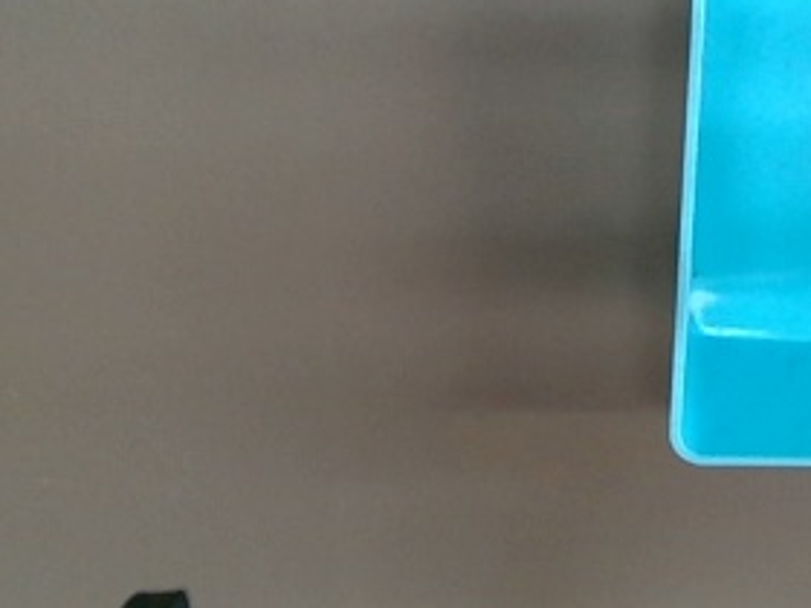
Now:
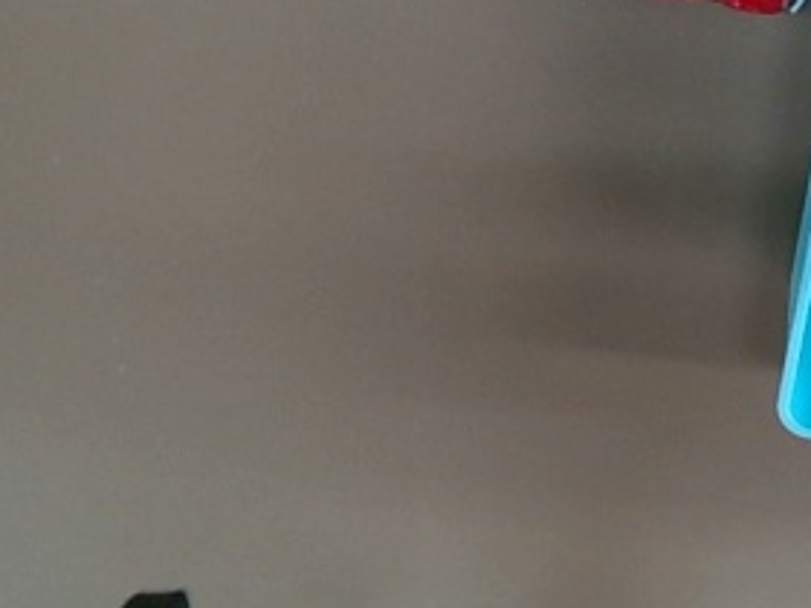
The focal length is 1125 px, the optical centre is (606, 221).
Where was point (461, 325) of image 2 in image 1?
[375, 400]
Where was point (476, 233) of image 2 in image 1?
[380, 309]
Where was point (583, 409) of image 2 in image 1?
[501, 470]
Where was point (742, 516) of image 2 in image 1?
[666, 559]
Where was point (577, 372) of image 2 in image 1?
[491, 434]
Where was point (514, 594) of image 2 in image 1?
out of view
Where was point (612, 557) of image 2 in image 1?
out of view
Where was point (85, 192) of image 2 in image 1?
out of view
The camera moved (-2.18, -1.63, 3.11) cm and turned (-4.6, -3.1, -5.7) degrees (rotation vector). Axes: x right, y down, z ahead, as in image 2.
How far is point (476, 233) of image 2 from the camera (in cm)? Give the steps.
Same point in image 1: (380, 309)
Lens distortion: small
Without the rotation = (380, 309) rotated by (4.6, 3.1, 5.7) degrees = (440, 199)
Shift in x = 440 − 476 = -36 px
Pixels from centre = 440 − 606 = -166 px
Depth = (focal length × move right − pixels from centre × move ahead) / shift = (1125 × (-2.18) − (-166) × 3.11) / (-36) = (-2452.5 − (-516.26)) / (-36) = -1936.24 / (-36) = 53.8 cm
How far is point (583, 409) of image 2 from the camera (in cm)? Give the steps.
Same point in image 1: (501, 470)
Lens distortion: small
Without the rotation = (501, 470) rotated by (4.6, 3.1, 5.7) degrees = (544, 368)
Shift in y = 368 − 409 = -41 px
Pixels from centre = 368 − 221 = 147 px
Depth = (focal length × move down − pixels from centre × move ahead) / shift = (1125 × (-1.63) − 147 × 3.11) / (-41) = (-1833.75 − 457.17) / (-41) = -2290.92 / (-41) = 55.9 cm
